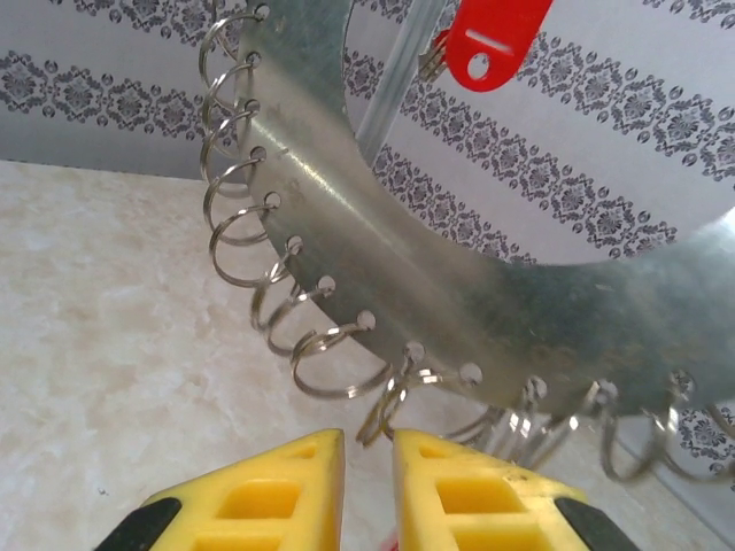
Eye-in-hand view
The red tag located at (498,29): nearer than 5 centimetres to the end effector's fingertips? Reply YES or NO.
NO

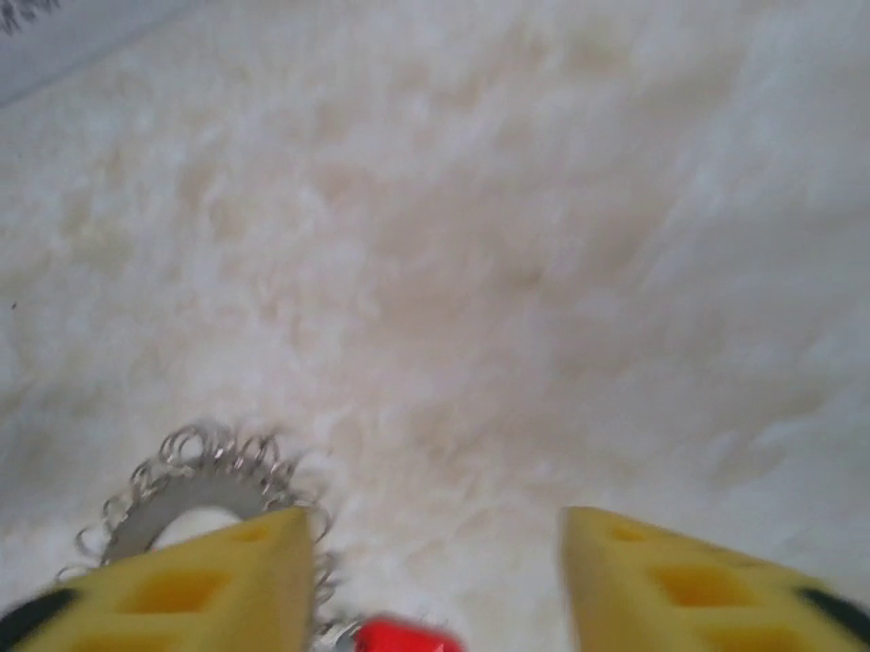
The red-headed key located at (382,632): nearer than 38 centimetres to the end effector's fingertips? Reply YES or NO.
YES

